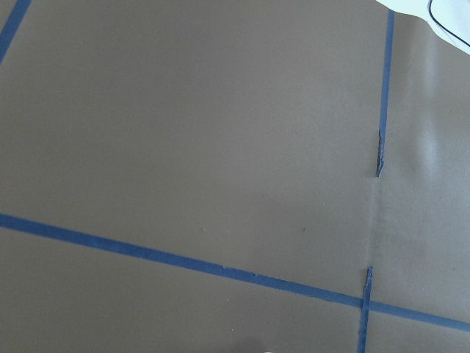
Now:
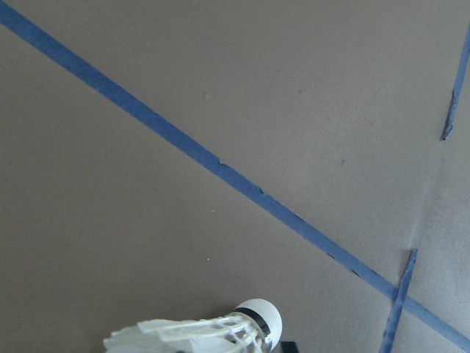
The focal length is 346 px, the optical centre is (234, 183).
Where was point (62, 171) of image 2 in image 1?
[139, 313]
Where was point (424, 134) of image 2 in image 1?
[361, 179]
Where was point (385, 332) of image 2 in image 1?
[359, 331]
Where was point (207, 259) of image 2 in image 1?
[232, 329]
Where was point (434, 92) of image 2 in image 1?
[363, 141]
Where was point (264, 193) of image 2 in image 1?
[256, 275]
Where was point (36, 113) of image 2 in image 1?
[116, 287]
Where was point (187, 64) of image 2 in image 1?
[186, 214]
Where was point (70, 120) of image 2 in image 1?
[134, 282]
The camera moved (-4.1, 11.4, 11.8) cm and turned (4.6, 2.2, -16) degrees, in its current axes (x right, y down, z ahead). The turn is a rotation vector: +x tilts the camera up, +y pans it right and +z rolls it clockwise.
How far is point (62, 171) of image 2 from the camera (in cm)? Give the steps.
Same point in image 1: (139, 313)
Lens distortion: small
Without the rotation = (139, 313) rotated by (-4.6, -2.2, 16) degrees = (84, 312)
Shift in y = 312 - 171 = 141 px
Pixels from centre = 312 - 183 = 129 px
Depth = (focal length × move down - pixels from centre × move ahead) / shift = (346 × 11.4 - 129 × 11.8) / 141 = (3944.4 - 1522.2) / 141 = 2422.2 / 141 = 17.2 cm
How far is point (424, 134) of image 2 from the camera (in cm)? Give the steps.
Same point in image 1: (361, 179)
Lens distortion: small
Without the rotation = (361, 179) rotated by (-4.6, -2.2, 16) degrees = (339, 239)
Shift in y = 239 - 134 = 105 px
Pixels from centre = 239 - 183 = 56 px
Depth = (focal length × move down - pixels from centre × move ahead) / shift = (346 × 11.4 - 56 × 11.8) / 105 = (3944.4 - 660.8) / 105 = 3283.6 / 105 = 31.3 cm
